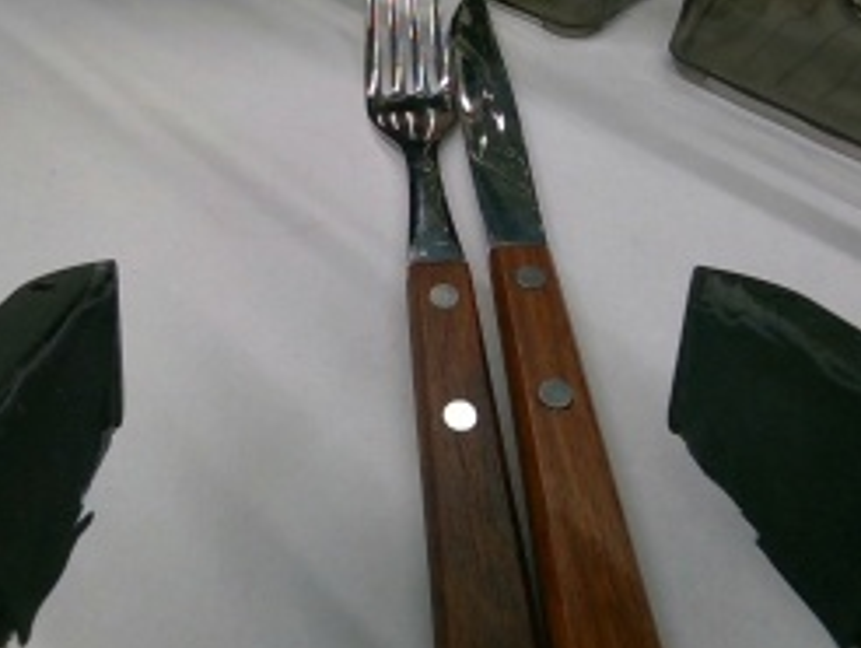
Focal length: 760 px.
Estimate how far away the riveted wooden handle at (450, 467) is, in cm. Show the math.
Actual span ≈ 1.3 cm
Opposite edges: (422, 471), (502, 462)
Apparent span = sqrt((502 - 422)^2 + (471 - 462)^2) = 81 px
Depth = focal length * actual span / apparent span = 760 * 1.3 / 81 = 12.2 cm
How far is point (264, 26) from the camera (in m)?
0.24
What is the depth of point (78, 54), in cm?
23.5
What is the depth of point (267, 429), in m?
0.14
